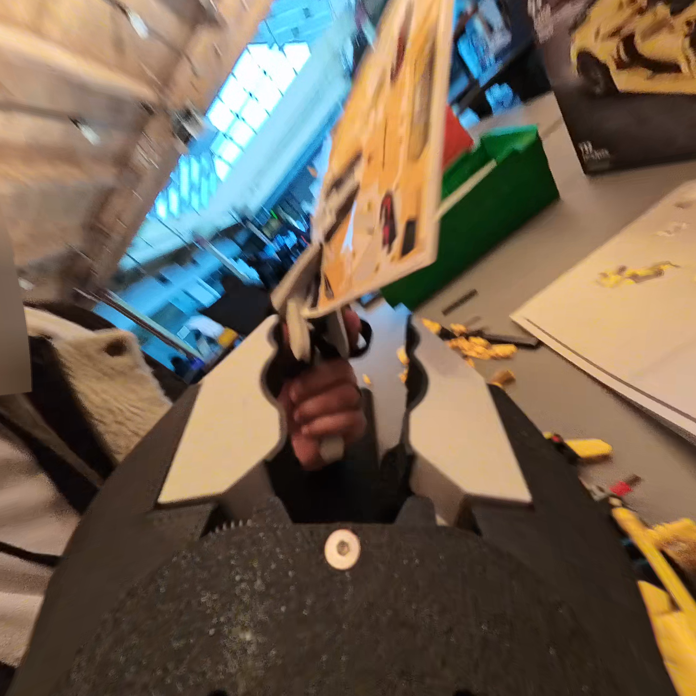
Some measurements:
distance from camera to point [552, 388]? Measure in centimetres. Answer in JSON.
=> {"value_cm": 24.8}
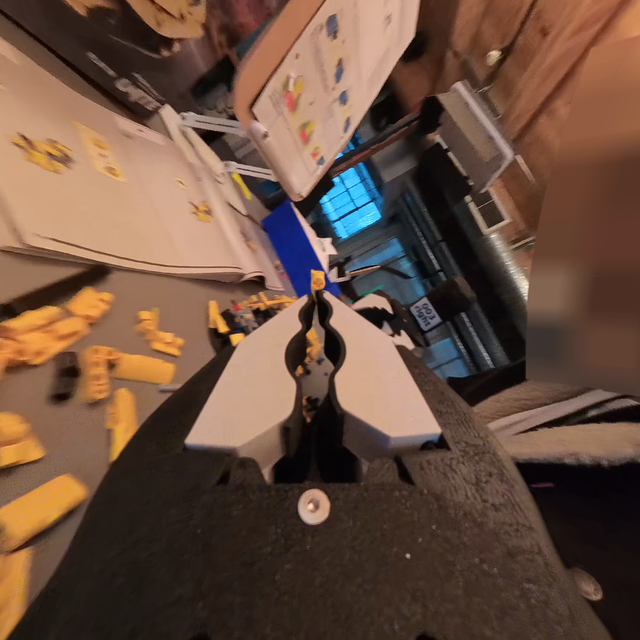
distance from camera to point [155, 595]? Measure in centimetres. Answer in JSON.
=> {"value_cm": 4.0}
